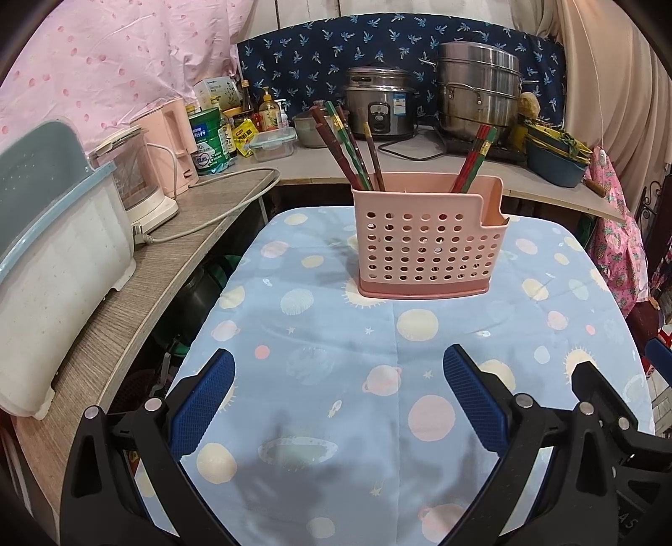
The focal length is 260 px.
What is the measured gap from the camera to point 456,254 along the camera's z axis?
0.276 m

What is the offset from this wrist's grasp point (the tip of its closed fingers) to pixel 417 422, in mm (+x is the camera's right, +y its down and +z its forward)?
(77, 108, 77)

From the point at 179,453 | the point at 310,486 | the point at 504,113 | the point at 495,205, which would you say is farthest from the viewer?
the point at 504,113

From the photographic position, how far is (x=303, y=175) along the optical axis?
586 mm

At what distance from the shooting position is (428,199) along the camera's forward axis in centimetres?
23.3

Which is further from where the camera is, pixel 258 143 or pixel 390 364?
pixel 258 143

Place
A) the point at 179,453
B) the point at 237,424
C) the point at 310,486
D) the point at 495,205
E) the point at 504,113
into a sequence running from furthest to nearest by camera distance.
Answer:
the point at 504,113 > the point at 495,205 > the point at 237,424 > the point at 310,486 > the point at 179,453

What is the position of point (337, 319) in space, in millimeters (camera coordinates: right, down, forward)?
(1, 57, 312)

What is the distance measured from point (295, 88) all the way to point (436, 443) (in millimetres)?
1256

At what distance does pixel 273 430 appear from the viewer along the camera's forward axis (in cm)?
21.4

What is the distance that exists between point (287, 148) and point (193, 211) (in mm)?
378

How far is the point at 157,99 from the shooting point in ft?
1.674

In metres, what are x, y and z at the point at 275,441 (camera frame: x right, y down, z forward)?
(-0.059, 0.163, 0.206)

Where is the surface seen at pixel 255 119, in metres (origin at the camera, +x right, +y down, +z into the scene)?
(-0.315, -0.594, 0.845)

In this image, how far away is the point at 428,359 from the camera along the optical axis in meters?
0.256

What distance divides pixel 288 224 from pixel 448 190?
0.313 meters

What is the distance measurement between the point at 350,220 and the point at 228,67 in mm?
1023

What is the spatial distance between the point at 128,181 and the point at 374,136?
0.742 m

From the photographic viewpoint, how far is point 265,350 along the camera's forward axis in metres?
0.288

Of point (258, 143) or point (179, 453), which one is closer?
point (179, 453)

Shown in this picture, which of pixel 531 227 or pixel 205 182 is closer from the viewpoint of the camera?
pixel 531 227

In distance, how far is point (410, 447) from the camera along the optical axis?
19.0cm

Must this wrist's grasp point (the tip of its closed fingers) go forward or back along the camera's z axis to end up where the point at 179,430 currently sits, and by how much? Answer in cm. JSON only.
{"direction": "back", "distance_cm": 7.3}

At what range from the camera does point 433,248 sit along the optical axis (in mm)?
272

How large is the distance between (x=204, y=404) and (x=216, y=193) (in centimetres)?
52.9

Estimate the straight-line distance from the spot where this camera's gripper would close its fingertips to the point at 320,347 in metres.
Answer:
0.163

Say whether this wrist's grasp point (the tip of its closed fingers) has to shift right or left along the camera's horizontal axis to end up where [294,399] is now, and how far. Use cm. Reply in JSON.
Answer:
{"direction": "left", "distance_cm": 4.4}
